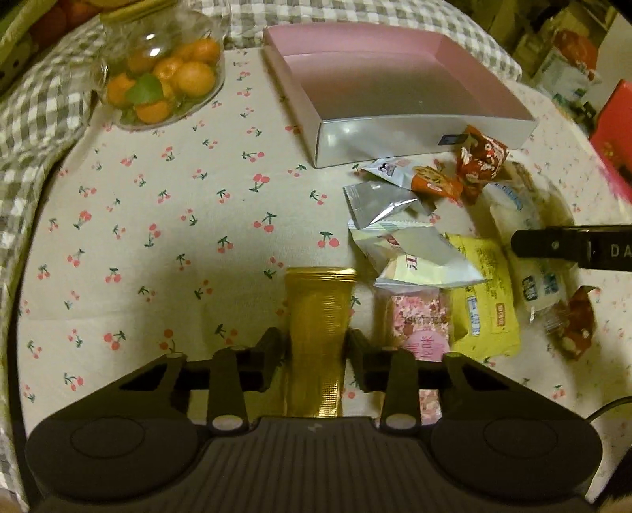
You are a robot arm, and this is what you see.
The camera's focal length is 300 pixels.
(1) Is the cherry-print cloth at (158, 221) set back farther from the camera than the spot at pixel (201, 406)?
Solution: Yes
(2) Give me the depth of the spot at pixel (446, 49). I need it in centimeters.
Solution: Approximately 29.3 centimeters
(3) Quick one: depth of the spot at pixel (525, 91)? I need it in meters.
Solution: Approximately 0.343 meters
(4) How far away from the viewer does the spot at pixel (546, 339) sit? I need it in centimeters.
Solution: Approximately 17.2 centimeters
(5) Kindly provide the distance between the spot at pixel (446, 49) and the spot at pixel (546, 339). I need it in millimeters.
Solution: Approximately 383 millimeters
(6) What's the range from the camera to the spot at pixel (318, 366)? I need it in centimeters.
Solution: Approximately 13.5 centimeters
